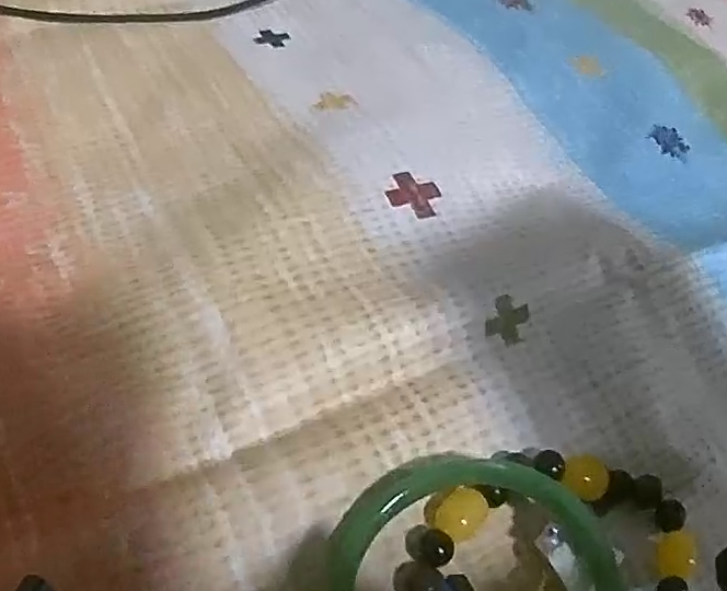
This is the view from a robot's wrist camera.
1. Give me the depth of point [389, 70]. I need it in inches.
The z-distance from the camera to point [389, 70] is 10.9 inches.
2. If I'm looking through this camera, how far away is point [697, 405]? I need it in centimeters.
Seen from the camera, point [697, 405] lies at a depth of 19.8 centimeters.
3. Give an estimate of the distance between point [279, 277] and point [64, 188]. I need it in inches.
The distance separating point [279, 277] and point [64, 188] is roughly 3.2 inches.
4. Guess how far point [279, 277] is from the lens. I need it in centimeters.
From where the picture was taken, point [279, 277] is about 19.8 centimeters away.
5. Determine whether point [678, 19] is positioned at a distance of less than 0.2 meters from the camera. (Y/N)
N
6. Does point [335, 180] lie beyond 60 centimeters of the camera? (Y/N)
N
